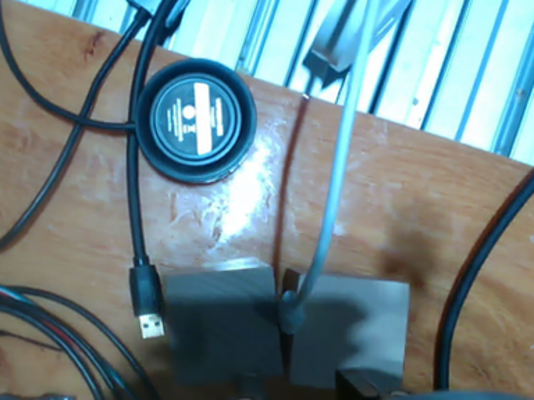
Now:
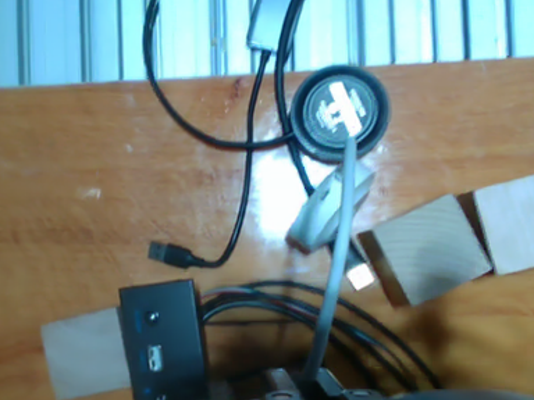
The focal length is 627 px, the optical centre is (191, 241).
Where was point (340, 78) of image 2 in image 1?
[208, 79]
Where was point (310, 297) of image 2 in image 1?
[89, 328]
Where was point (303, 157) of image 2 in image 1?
[141, 159]
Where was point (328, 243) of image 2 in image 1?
[132, 273]
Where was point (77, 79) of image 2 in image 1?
out of view
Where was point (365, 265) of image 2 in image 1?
[157, 315]
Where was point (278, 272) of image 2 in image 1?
[63, 285]
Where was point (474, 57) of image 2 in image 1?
[380, 114]
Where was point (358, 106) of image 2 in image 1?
[217, 120]
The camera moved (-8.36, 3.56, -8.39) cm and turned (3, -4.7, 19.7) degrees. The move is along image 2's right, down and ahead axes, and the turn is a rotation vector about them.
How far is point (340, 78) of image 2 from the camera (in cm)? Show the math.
In image 1: (208, 79)
Lens distortion: small
Corrected for the turn = (208, 79) rotated by (-3, 4.7, -19.7) degrees = (209, 108)
Shift in x = 209 - 340 = -131 px
Pixels from centre = 209 - 191 = 18 px
Depth = (focal length * move right - pixels from centre * move ahead) / shift = (627 * (-8.36) - 18 * (-8.39)) / (-131) = (-5241.72 - (-151.02)) / (-131) = -5090.7 / (-131) = 38.9 cm
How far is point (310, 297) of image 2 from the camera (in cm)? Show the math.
In image 1: (89, 328)
Lens distortion: small
Corrected for the turn = (89, 328) rotated by (-3, 4.7, -19.7) degrees = (180, 381)
Shift in x = 180 - 310 = -130 px
Pixels from centre = 180 - 191 = -11 px
Depth = (focal length * move right - pixels from centre * move ahead) / shift = (627 * (-8.36) - (-11) * (-8.39)) / (-130) = (-5241.72 - 92.29) / (-130) = -5334.01 / (-130) = 41.0 cm
